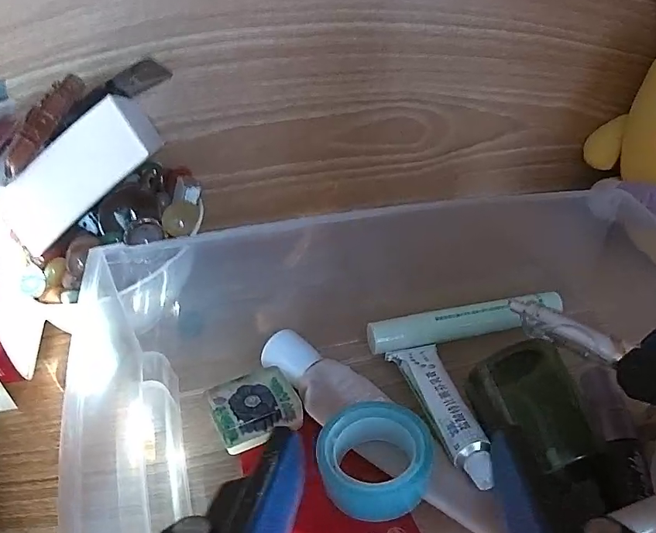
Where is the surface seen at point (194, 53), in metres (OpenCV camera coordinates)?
(-0.076, -0.117, 0.235)

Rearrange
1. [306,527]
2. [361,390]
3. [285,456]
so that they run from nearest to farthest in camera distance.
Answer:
[285,456], [306,527], [361,390]

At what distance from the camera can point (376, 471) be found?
157 mm

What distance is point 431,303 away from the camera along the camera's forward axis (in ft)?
0.76

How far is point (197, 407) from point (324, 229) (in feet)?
0.32

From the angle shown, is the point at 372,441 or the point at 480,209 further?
the point at 480,209

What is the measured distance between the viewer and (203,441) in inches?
7.49

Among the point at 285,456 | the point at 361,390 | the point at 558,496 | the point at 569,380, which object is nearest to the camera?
the point at 558,496

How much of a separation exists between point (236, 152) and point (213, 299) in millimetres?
114

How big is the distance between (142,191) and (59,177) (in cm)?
5.0

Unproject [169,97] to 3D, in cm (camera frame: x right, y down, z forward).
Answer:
(-9.1, -9.6, 24.6)

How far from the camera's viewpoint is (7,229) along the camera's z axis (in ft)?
0.59

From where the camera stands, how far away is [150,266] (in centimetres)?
17.8

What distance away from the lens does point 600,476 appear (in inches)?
5.32

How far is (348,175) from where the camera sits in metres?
0.31

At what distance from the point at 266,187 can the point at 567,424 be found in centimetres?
22.0

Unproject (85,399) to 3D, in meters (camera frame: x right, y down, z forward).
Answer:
(-0.071, 0.036, 0.121)

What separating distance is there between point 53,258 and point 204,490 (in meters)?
0.12

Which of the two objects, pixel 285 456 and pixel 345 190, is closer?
pixel 285 456

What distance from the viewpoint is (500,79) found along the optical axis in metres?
0.29

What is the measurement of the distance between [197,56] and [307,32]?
0.202 feet

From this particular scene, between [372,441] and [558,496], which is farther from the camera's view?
[372,441]

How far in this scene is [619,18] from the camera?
264mm
